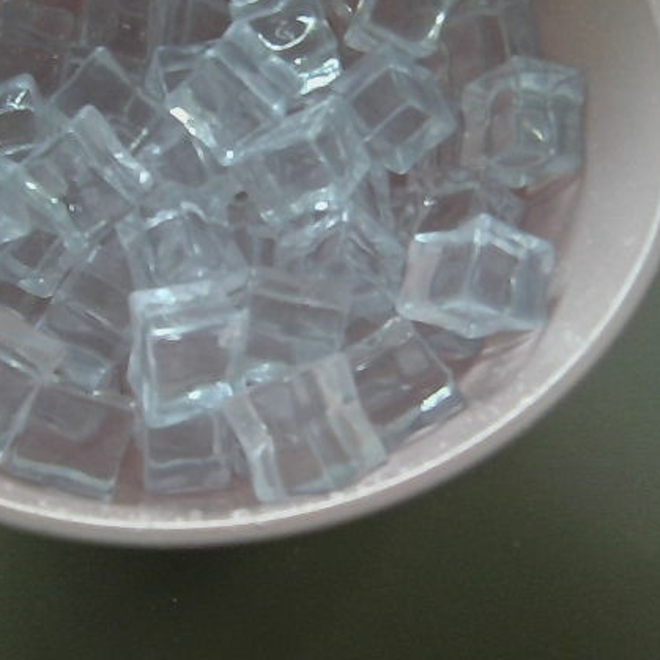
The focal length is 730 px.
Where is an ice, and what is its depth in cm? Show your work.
Pixel: (306, 435)
Opposite edges: (246, 457), (363, 410)
Span in pixels = sqrt((363 - 246)^2 + (457 - 410)^2) = 126 px
True span: about 2.6 cm
Depth = focal length * true span / span in pixels = 730 * 2.6 / 126 = 15.1 cm
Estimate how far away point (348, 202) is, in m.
0.180
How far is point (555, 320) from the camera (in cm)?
14.5
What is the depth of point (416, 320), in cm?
16.1
